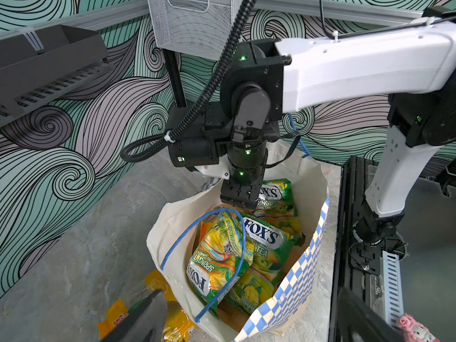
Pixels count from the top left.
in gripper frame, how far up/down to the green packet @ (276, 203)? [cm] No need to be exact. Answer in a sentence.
The TCP, moving up or down in the gripper frame to center on the green packet @ (276, 203), needs to go 15 cm down.

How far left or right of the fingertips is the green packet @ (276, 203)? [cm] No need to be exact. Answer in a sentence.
The left/right gap between the gripper fingers and the green packet @ (276, 203) measures 6 cm right.

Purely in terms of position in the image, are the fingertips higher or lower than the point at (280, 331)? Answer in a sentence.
In the image, the fingertips appear higher than the point at (280, 331).

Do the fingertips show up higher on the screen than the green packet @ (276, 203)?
No.

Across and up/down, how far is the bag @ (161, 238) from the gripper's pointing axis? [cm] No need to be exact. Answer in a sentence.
To center the bag @ (161, 238) on the tool axis, the gripper moves 13 cm left and 11 cm down.

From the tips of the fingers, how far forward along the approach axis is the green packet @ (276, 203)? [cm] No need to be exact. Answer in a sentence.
The fingertips would come level with the green packet @ (276, 203) after a forward move of 31 cm.

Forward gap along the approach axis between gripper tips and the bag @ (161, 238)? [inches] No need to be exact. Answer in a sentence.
The forward distance from the fingertips along the gripper's pointing direction to the bag @ (161, 238) is 7 in.

